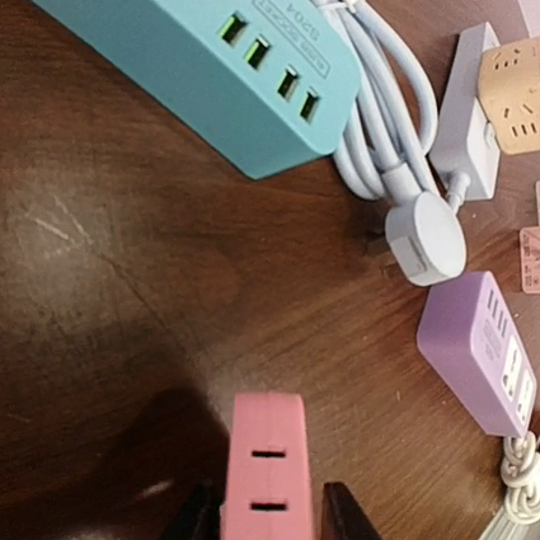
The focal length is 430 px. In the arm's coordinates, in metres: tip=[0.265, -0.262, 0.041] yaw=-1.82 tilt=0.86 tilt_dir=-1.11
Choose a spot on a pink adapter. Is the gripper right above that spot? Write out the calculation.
Pink adapter: at (264, 469)
Where the gripper would land: (191, 461)
Offset right in the image ≈ -0.008 m, ignoring height (the point only appears right of the landing spot because of the viewpoint)
Offset up in the image ≈ 0.012 m
Image right, in the arm's axes = (cos(yaw), sin(yaw)) = (cos(-1.82), sin(-1.82)) = (-0.247, -0.969)
Image up, in the arm's axes = (-sin(yaw), cos(yaw)) = (0.969, -0.247)
Move = offset right × image right + offset up × image up = -0.008 × (-0.247, -0.969) + 0.012 × (0.969, -0.247) = (0.014, 0.005) m
New position = tip + move = (0.265, -0.262) + (0.014, 0.005) = (0.279, -0.257) m
Length of the move = √(0.014² + 0.005²) = 0.015 m
Lined up (within 0.02 m)? 0.015 < 0.02, so yes
